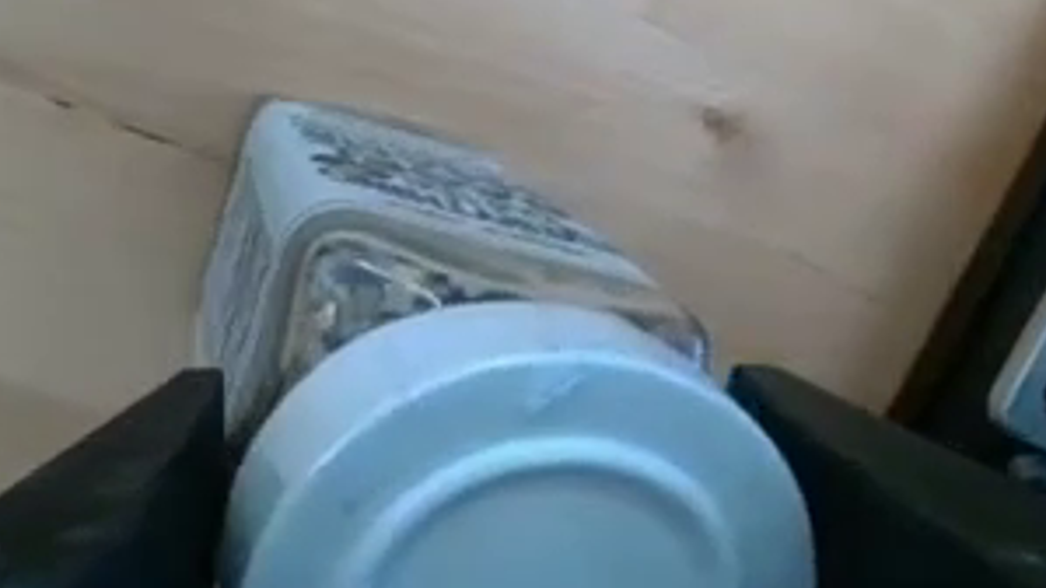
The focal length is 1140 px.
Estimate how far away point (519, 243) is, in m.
0.112
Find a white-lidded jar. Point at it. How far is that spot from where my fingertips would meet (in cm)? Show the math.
Where the fingertips would meet: at (500, 422), depth ≈ 10.9 cm
White-lidded jar: at (519, 530), depth ≈ 8.0 cm
Ahead = object depth − fingertip depth = 8.0 − 10.9 = -2.9 cm
Right of the fingertips ≈ -0.1 cm
Down from the fingertips ≈ 0.3 cm
Total distance = √(ahead² + right² + down²) = √((-2.9)² + (-0.1)² + 0.3²) = 2.9 cm
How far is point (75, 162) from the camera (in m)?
0.175
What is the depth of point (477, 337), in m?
0.080
